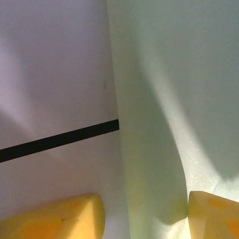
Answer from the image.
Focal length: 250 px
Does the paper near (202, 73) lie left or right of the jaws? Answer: right
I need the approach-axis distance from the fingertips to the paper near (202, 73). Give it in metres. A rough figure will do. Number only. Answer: 0.03
